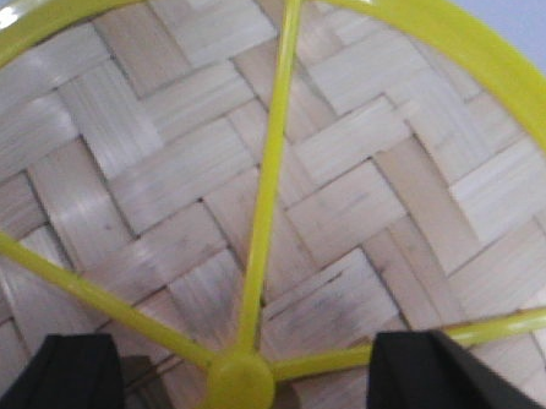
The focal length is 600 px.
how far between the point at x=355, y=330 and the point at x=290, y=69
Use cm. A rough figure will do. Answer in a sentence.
The distance from the point at x=355, y=330 to the point at x=290, y=69 is 6 centimetres.
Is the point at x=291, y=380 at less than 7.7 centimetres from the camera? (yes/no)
No
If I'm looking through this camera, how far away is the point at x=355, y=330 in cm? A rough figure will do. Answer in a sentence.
Along the camera's viewing axis, the point at x=355, y=330 is 14 centimetres out.
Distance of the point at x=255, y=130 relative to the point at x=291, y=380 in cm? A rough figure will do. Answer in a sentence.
A string stretched from the point at x=291, y=380 to the point at x=255, y=130 would measure 6 centimetres.
